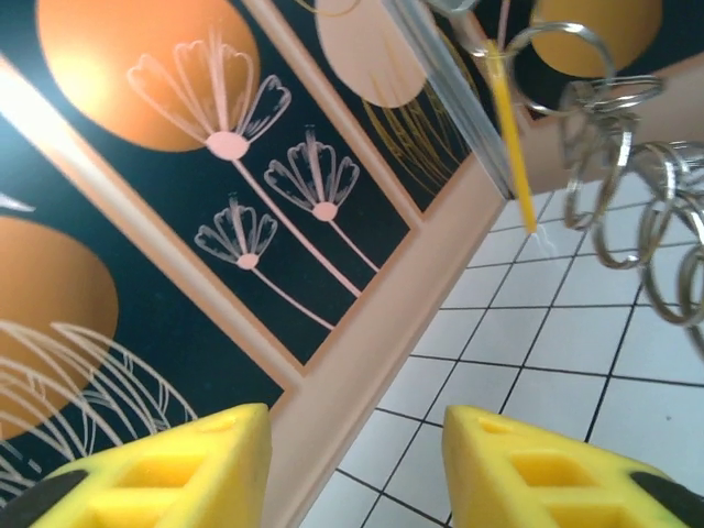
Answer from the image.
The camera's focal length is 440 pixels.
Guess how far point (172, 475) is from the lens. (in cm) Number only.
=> 7.3
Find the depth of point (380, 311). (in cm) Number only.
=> 71.1
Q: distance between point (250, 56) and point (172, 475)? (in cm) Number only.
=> 65.4
